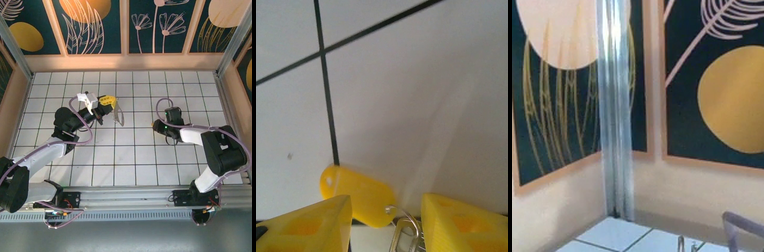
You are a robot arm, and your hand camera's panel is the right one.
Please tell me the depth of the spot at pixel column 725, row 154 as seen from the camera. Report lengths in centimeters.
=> 81.7 centimeters.
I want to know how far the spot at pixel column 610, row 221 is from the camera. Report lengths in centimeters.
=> 86.4 centimeters.
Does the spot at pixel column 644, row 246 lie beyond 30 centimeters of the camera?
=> Yep.
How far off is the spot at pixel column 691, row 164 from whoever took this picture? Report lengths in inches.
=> 33.7 inches.
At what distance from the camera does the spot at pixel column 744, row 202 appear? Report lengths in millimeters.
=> 813 millimeters.
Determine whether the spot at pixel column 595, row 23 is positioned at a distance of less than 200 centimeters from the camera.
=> Yep.
